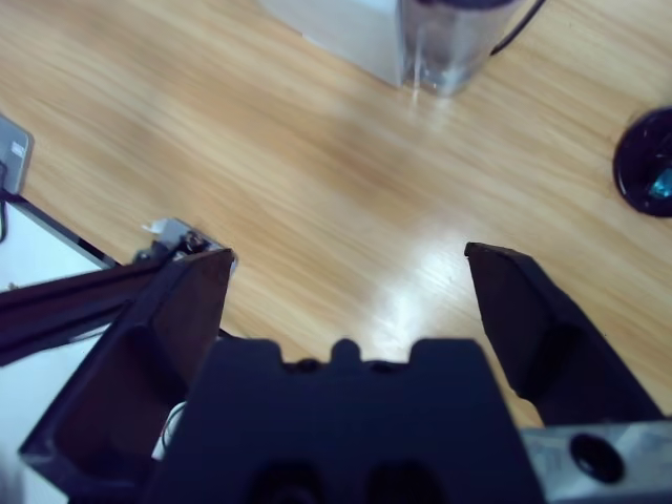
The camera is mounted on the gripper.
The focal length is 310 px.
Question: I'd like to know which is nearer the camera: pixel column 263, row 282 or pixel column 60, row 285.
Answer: pixel column 60, row 285

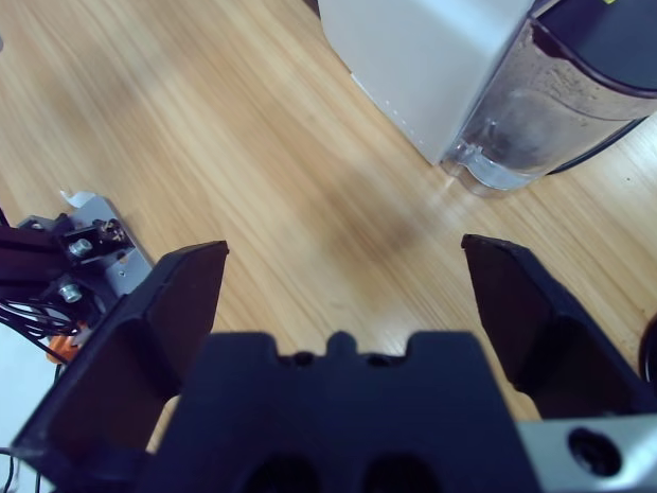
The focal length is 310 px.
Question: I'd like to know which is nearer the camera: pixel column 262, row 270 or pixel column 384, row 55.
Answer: pixel column 384, row 55

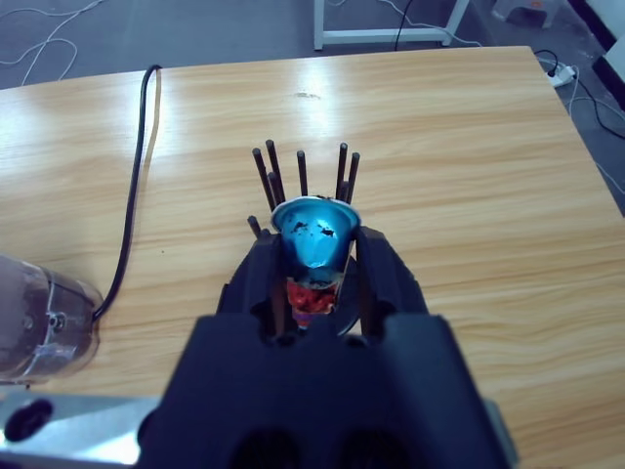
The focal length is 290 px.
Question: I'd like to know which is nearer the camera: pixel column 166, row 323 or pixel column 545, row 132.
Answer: pixel column 166, row 323

